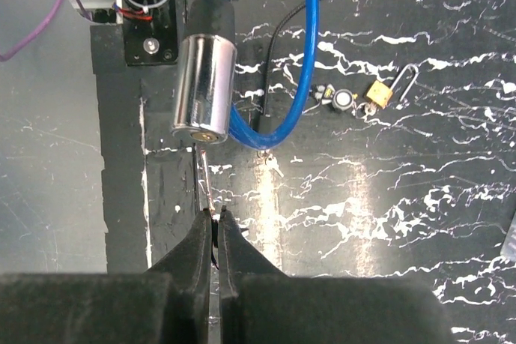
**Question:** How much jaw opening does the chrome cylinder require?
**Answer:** About 0.9 in

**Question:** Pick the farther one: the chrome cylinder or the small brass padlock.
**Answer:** The small brass padlock

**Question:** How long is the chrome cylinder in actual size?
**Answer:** About 1.7 in

